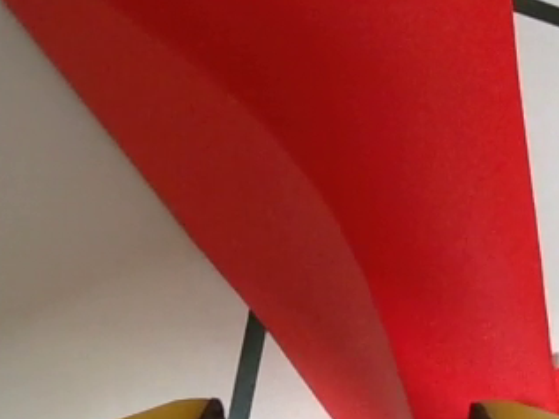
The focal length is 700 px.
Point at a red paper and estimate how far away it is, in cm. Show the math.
Pixel: (291, 46)
Edge pixels: (203, 247), (511, 8)
Size in pixels = sqrt((511 - 203)^2 + (247 - 8)^2) = 390 px
Real size ≈ 7.3 cm
Distance from the camera = focal length * real size / size in pixels = 700 * 7.3 / 390 = 13.1 cm
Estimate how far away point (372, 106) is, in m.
0.127
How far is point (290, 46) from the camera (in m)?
0.121
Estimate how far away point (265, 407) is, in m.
0.128
